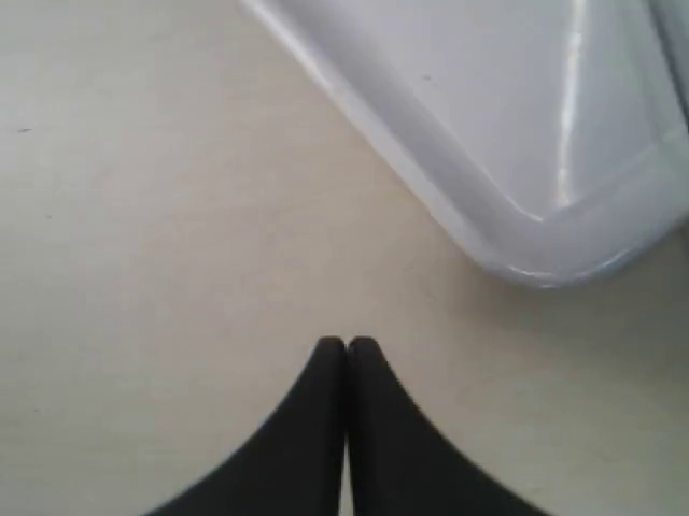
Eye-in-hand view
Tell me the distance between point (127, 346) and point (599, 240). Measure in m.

0.155 m.

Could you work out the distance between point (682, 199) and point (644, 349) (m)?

0.052 m.

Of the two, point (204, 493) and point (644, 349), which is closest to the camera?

Point (204, 493).

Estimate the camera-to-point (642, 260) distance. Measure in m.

0.164 m.

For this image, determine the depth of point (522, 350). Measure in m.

0.175 m.

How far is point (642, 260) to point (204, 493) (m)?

0.150 m.

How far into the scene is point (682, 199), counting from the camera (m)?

0.154 m.

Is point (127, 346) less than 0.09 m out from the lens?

No.

